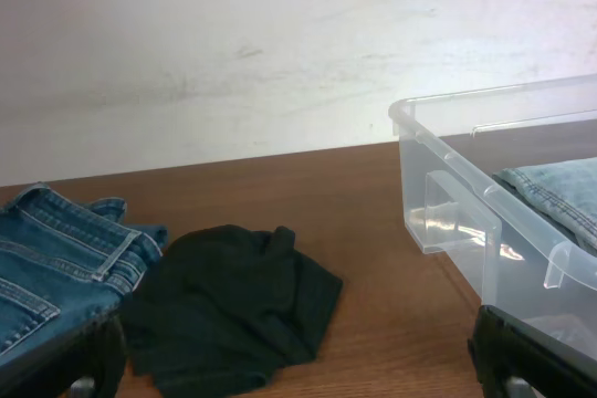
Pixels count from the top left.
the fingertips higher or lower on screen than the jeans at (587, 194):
Lower
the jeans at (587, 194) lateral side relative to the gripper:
Right
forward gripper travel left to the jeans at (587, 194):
24cm
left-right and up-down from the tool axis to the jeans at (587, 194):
27cm right, then 7cm down
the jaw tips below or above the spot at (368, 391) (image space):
Above
